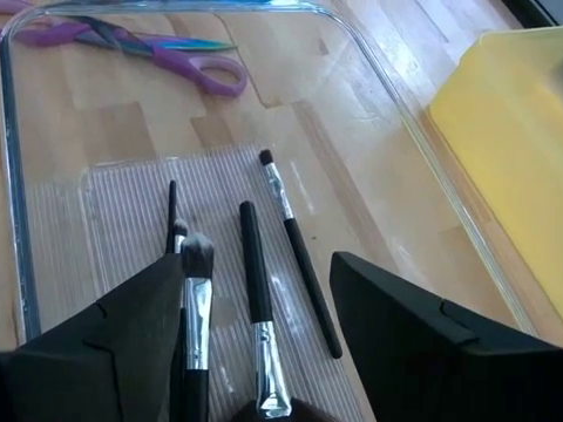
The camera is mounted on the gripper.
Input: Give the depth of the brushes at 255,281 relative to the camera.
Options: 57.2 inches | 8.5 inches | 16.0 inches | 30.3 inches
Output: 8.5 inches
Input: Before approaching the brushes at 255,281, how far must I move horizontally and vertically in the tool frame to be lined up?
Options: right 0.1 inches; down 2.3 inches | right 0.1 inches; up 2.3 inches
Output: right 0.1 inches; down 2.3 inches
